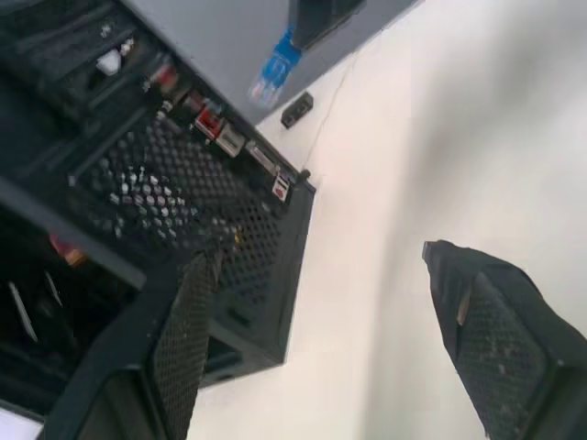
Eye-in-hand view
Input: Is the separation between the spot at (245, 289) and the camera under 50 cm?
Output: yes
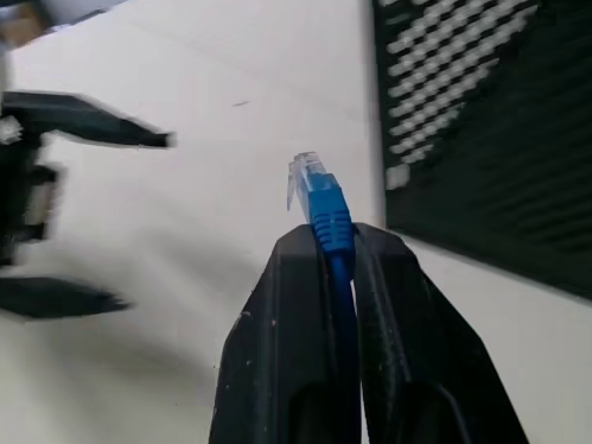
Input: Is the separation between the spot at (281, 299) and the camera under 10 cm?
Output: yes
